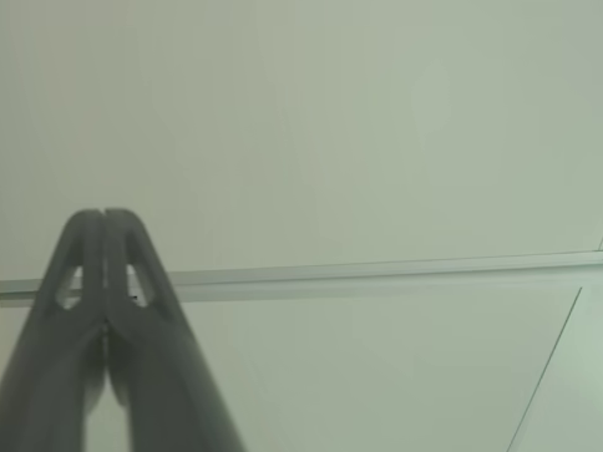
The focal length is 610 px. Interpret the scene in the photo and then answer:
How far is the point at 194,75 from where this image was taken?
63.2 cm

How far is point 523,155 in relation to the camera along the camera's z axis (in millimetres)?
767

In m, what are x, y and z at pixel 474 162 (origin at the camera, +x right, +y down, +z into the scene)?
(0.181, -0.072, 0.753)

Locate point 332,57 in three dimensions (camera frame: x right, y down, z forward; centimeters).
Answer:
(3.2, -17.2, 65.0)

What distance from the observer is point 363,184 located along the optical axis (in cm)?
74.1

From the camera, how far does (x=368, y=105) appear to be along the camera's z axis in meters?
0.686

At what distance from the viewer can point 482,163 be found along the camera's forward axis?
75.7 cm

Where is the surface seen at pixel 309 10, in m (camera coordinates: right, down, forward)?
(0.010, -0.212, 0.618)

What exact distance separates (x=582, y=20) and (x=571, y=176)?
0.616 ft

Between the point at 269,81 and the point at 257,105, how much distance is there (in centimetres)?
2.9

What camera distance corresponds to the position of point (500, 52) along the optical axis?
2.241 feet

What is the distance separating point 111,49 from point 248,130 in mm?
178

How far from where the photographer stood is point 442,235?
0.802 m

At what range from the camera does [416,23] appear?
0.644 m

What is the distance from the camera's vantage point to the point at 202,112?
0.658m
